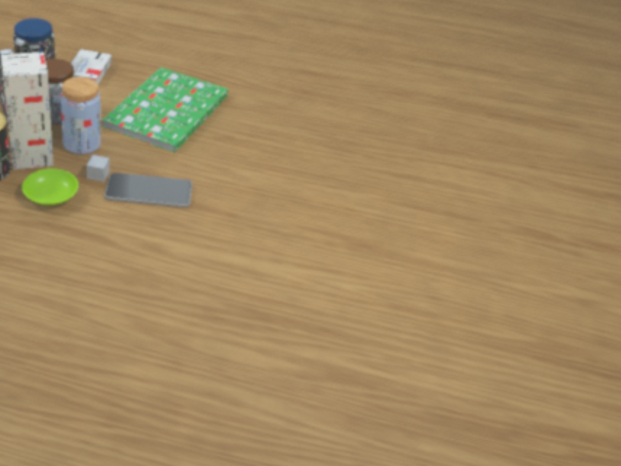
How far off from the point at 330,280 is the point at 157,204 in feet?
1.034

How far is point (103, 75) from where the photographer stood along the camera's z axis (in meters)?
1.588

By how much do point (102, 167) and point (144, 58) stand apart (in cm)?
43.0

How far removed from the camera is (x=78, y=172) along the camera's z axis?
1.347 metres

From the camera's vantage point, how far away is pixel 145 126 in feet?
4.758

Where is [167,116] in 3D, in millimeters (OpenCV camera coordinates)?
(-271, -221, 1485)

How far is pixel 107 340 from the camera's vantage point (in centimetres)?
109.0

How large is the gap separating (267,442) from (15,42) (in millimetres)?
945

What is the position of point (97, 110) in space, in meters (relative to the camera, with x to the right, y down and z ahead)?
(-0.369, -0.213, 1.345)

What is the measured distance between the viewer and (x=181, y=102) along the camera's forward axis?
152.9 cm

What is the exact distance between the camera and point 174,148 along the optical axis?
1425 millimetres

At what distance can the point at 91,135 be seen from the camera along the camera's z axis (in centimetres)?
136.4

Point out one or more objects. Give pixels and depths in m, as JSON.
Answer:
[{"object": "book", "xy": [165, 109], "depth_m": 1.502}, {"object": "jar", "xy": [80, 115], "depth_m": 1.324}, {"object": "bowl", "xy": [49, 187], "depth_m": 1.301}]

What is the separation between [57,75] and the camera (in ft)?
4.506
